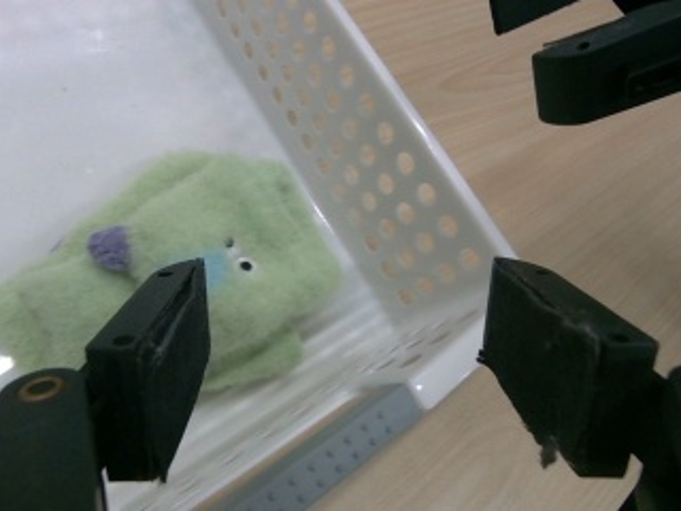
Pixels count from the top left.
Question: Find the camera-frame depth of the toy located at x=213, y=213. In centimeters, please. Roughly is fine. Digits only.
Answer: 17

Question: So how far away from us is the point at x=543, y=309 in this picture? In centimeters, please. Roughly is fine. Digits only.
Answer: 8

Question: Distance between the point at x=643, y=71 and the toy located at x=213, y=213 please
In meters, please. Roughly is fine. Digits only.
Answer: 0.14

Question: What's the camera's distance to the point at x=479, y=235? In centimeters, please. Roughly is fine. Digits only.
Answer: 17

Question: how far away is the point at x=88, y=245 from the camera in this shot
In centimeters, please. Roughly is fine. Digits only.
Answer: 15

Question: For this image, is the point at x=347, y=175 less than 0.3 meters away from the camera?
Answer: Yep

